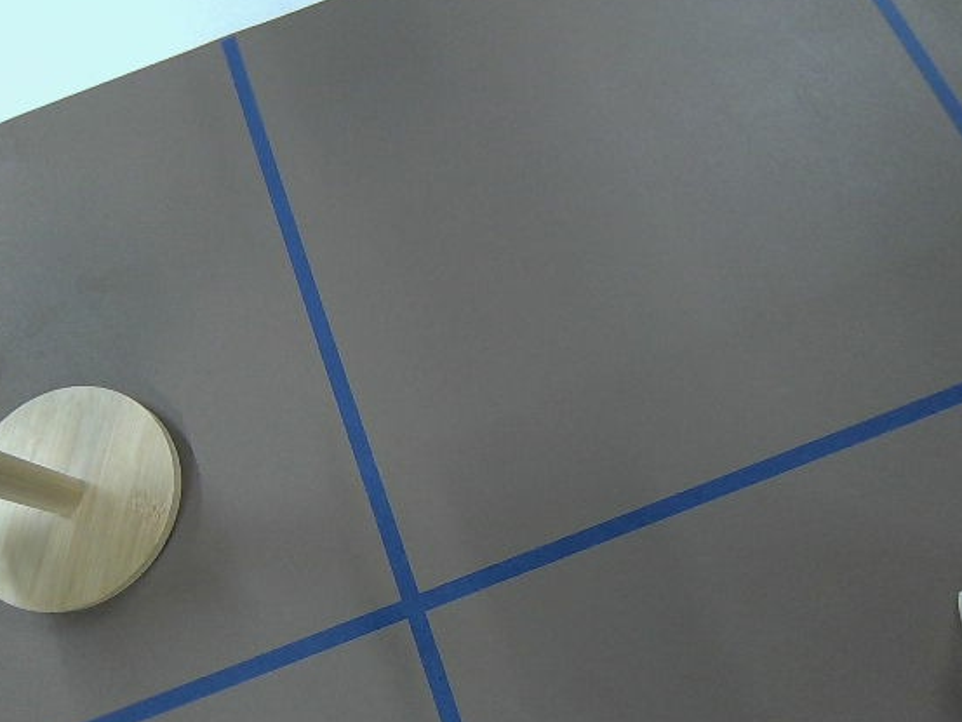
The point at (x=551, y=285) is 0.0 centimeters above the table.
